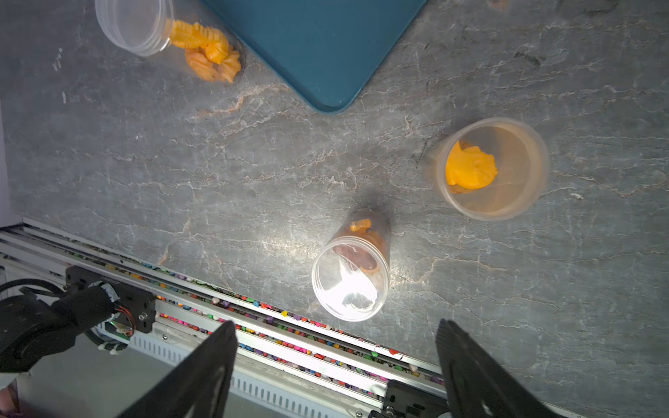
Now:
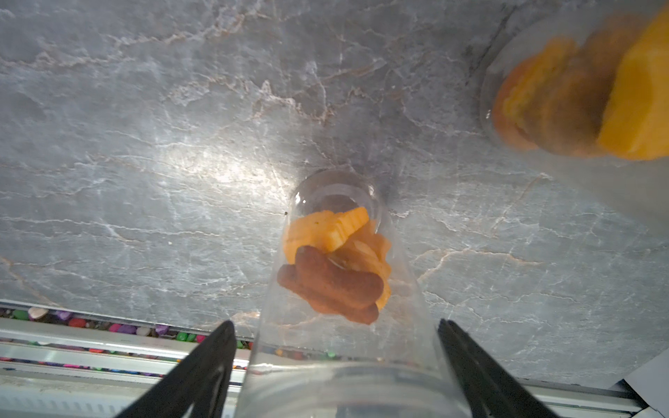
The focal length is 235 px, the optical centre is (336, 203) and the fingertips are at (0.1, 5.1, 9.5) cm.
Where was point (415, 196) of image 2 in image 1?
[405, 223]
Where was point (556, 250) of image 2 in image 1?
[514, 258]
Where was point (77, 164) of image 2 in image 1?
[260, 214]
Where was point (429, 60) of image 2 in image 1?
[397, 161]
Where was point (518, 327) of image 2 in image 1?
[518, 334]
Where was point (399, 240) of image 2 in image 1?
[401, 250]
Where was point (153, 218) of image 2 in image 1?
[282, 238]
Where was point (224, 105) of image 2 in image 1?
[316, 186]
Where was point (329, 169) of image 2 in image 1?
[359, 211]
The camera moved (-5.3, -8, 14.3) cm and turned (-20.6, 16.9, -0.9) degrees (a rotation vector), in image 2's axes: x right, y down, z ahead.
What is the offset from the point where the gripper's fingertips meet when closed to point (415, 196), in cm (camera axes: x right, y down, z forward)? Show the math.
In image 1: (405, 223)
Lens distortion: small
Corrected for the turn = (405, 223) rotated by (20.6, -16.9, 0.9) degrees = (335, 138)
Disparity in x = 335 - 415 = -80 px
Pixels from centre = 335 - 336 = -1 px
Depth = (focal length · move right - pixels from centre · move ahead) / disparity = (235 · (-5.3) - (-1) · 14.3) / (-80) = (-1245.5 - (-14.3)) / (-80) = -1231.2 / (-80) = 15.4 cm
Right of the camera = (x - centre x) · depth / focal length = (415 - 336) · 15.4 / 235 = 5.2 cm
Down from the camera = (y - centre y) · depth / focal length = (196 - 203) · 15.4 / 235 = -0.5 cm
Offset = (right, down, depth) - fingertips = (5.2, -0.5, 15.4) - (0.1, 5.1, 9.5) = (5.1, -5.6, 5.9) cm
Between the fingers? no
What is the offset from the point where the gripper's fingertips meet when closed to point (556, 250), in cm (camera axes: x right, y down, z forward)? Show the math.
In image 1: (514, 258)
Lens distortion: small
Corrected for the turn = (514, 258) rotated by (20.6, -16.9, 0.9) degrees = (420, 172)
Disparity in x = 420 - 556 = -136 px
Pixels from centre = 420 - 336 = 84 px
Depth = (focal length · move right - pixels from centre · move ahead) / disparity = (235 · (-5.3) - 84 · 14.3) / (-136) = (-1245.5 - 1201.2) / (-136) = -2446.7 / (-136) = 18.0 cm
Right of the camera ≈ 17.0 cm
Down from the camera ≈ 3.4 cm
Offset = (right, down, depth) - fingertips = (17.0, 3.4, 18.0) - (0.1, 5.1, 9.5) = (16.9, -1.7, 8.5) cm
Between the fingers? no
